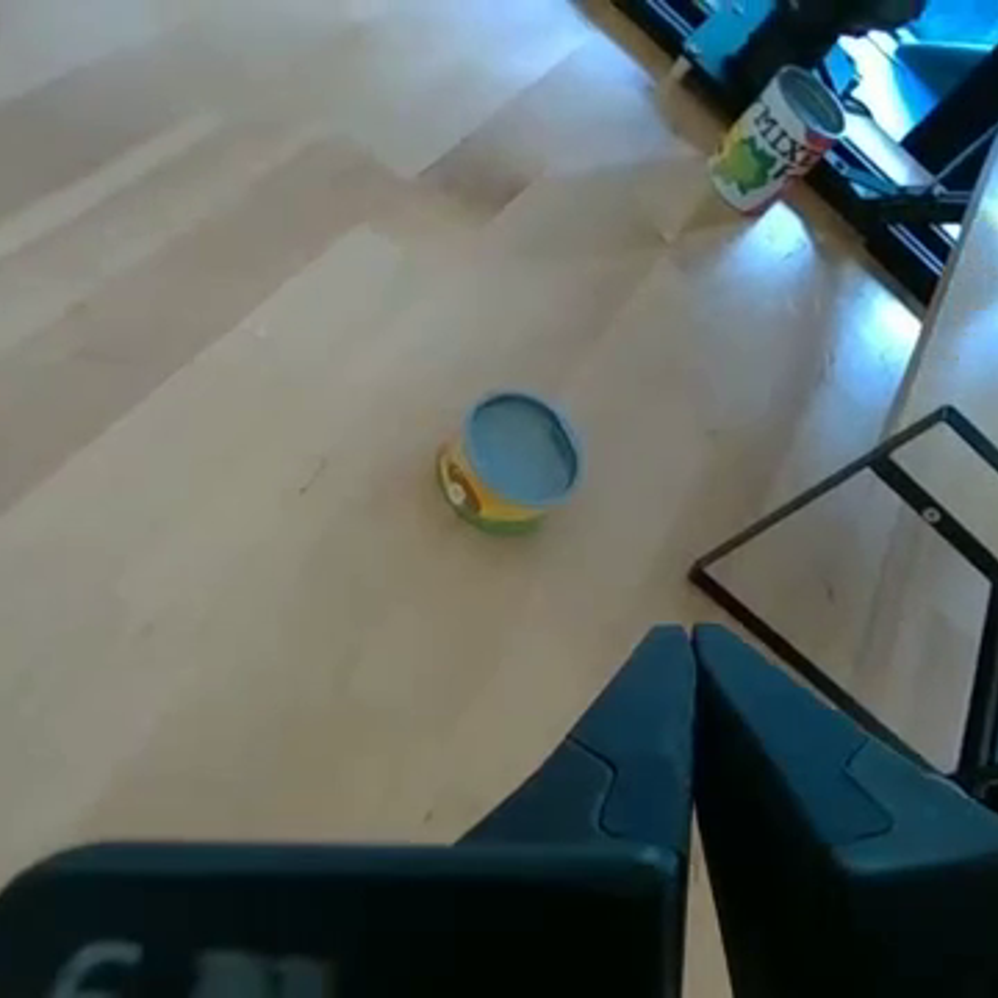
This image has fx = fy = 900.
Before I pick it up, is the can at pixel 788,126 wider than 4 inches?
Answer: no
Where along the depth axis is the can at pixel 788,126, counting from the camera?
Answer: About 61.7 centimetres.
